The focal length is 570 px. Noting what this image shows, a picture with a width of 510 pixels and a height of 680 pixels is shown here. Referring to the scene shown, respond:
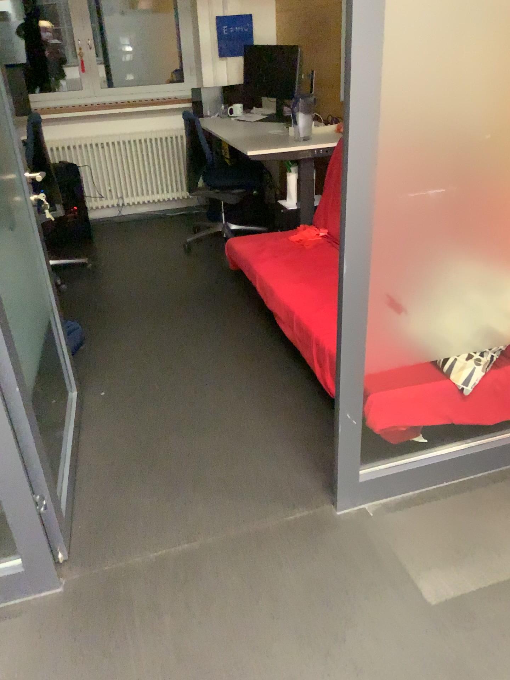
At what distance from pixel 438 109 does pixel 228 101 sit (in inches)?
148

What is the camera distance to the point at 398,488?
75.7 inches

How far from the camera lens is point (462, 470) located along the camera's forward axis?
1.98 metres

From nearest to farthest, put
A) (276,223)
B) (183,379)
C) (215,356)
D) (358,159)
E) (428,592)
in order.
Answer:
(358,159), (428,592), (183,379), (215,356), (276,223)

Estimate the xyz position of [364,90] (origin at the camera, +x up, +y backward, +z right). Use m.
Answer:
(0.55, -1.27, 0.25)

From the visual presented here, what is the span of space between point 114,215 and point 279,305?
2.87 metres

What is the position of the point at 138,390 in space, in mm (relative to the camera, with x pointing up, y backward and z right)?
(-268, -2615, -535)

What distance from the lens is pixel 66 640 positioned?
1535 millimetres

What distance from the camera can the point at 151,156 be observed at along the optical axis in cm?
498

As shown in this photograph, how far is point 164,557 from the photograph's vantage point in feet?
5.79

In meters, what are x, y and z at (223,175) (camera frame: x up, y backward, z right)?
(1.21, -4.34, -0.24)

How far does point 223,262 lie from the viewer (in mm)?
3889

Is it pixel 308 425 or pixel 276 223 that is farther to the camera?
pixel 276 223

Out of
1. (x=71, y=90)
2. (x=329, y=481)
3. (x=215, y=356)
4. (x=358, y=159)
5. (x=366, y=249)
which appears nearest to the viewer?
(x=358, y=159)

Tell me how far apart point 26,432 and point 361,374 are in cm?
96

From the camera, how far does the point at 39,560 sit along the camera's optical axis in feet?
5.38

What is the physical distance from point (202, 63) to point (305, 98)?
1770 mm

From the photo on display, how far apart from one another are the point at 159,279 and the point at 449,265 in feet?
8.25

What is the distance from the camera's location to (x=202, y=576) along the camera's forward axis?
1700 millimetres

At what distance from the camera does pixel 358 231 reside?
142 cm

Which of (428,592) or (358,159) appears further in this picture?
(428,592)

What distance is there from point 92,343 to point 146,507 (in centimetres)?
134
